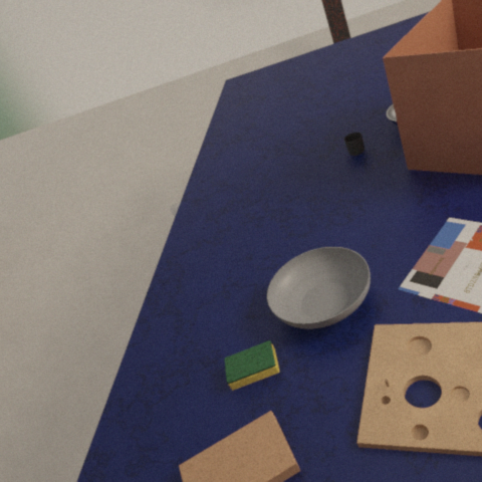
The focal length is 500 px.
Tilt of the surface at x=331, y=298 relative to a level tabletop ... 0 deg
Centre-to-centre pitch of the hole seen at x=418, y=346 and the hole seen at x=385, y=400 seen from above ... 11 centimetres
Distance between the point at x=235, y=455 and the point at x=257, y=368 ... 15 centimetres
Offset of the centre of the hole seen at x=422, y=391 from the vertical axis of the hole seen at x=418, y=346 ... 8 centimetres
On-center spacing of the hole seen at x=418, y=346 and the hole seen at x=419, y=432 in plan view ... 14 centimetres
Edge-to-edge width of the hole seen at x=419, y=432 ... 2 centimetres
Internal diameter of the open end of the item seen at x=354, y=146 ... 5 centimetres
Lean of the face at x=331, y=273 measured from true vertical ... 65 deg
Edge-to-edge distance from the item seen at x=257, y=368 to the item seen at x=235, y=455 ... 8 centimetres
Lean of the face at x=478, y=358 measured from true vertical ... 90 deg
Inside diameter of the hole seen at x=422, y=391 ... 5 centimetres
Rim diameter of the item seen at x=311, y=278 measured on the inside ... 19 centimetres
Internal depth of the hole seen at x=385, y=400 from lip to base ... 1 centimetre
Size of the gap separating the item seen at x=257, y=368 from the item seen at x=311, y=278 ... 4 centimetres
